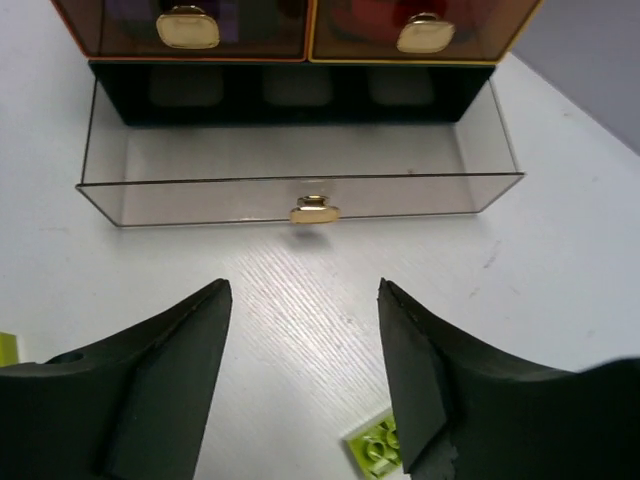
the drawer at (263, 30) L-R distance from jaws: Left: 4cm
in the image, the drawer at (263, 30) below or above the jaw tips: Above
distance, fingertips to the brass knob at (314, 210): 16cm
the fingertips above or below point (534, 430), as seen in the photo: Above
